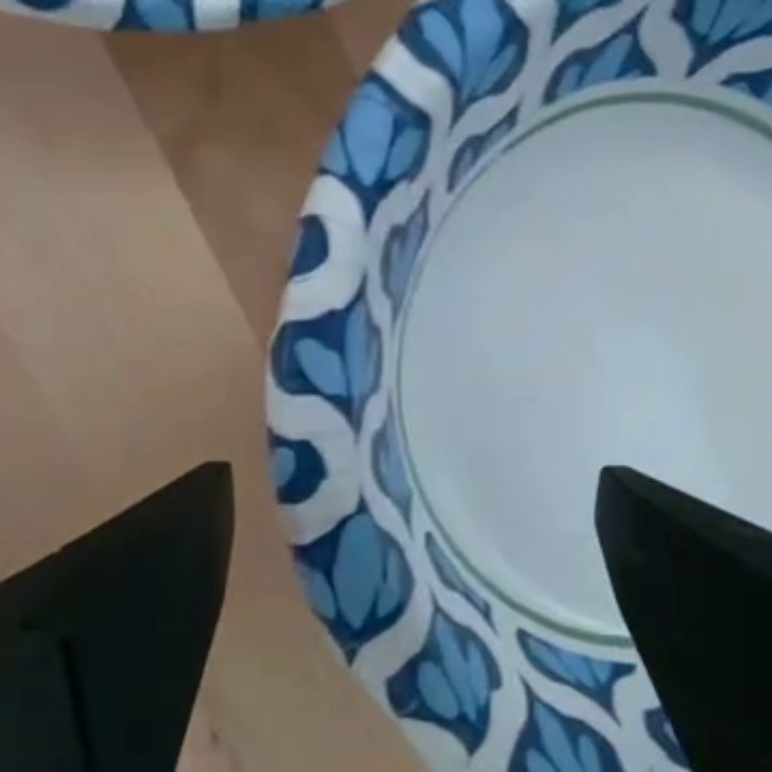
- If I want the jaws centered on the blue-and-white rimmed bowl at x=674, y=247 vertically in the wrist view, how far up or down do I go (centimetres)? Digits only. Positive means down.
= -2.8
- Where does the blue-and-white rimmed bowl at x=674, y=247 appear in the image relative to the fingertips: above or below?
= above
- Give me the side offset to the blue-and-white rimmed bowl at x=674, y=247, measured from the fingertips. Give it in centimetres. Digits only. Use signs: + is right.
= +6.5
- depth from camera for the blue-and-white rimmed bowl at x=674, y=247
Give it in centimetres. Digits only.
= 17.0
